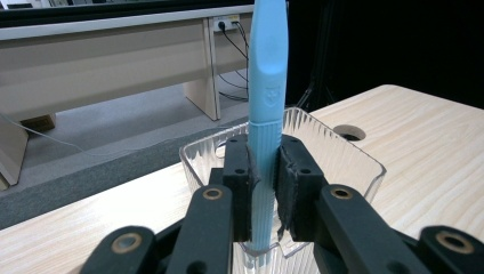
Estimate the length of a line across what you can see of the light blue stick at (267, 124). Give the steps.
True size ~ 1.2 cm
Edges: (248, 124), (280, 125)
Size in pixels = sqrt((280 - 248)**2 + (125 - 124)**2) = 32 px
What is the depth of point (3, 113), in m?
1.089
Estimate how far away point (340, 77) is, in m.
1.343
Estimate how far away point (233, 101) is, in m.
2.030
